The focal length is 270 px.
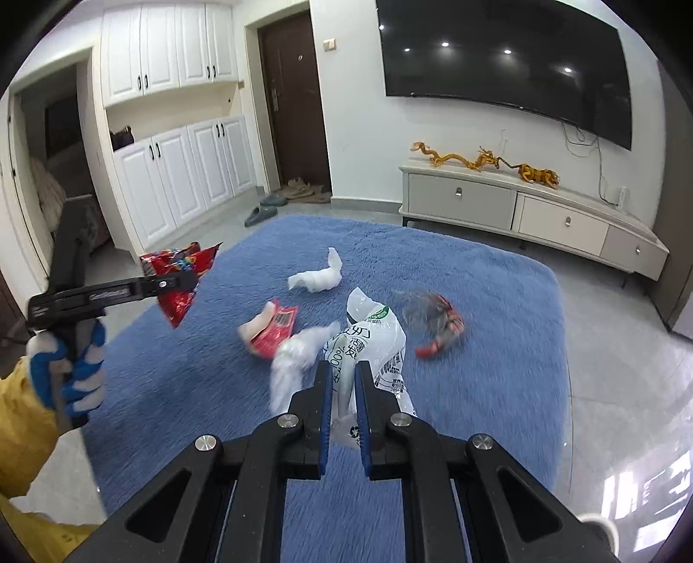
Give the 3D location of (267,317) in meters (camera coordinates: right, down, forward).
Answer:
(-0.078, 0.016, 0.272)

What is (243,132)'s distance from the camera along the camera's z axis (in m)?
2.194

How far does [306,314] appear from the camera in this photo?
0.311 metres

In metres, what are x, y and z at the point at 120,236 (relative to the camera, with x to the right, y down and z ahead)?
(-1.944, -0.573, 1.681)

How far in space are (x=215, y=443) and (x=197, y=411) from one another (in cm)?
19.0

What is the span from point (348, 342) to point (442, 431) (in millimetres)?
118

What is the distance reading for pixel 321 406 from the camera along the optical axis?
9.0cm

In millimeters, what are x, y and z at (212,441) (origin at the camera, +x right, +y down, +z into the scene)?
(-40, 43, 66)

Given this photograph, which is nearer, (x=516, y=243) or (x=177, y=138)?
(x=516, y=243)

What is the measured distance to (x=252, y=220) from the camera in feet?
6.230

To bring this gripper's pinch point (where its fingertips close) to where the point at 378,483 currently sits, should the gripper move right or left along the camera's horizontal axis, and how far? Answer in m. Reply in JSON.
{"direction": "right", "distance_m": 0.025}

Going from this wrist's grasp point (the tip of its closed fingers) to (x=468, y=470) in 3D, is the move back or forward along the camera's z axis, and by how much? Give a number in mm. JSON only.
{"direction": "back", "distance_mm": 68}

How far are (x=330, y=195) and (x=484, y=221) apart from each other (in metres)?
1.394

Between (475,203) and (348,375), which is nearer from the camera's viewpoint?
(348,375)

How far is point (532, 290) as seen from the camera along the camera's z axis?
29.7 cm

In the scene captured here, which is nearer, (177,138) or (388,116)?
(388,116)

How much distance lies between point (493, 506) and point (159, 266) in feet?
0.909

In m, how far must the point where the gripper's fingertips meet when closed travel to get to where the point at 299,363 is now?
0.107

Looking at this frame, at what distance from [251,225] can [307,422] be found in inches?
80.60

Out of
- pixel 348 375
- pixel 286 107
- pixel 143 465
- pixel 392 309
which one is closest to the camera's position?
pixel 348 375

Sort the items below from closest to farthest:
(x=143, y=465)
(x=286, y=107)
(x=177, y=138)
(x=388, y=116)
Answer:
(x=143, y=465)
(x=388, y=116)
(x=177, y=138)
(x=286, y=107)

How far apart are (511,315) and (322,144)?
8.226 feet

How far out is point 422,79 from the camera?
41.36 inches

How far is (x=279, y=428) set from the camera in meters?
0.076

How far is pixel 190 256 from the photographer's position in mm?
217

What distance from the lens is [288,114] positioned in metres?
2.160

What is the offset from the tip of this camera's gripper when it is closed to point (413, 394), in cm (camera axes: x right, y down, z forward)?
(5.9, 4.2, 8.4)
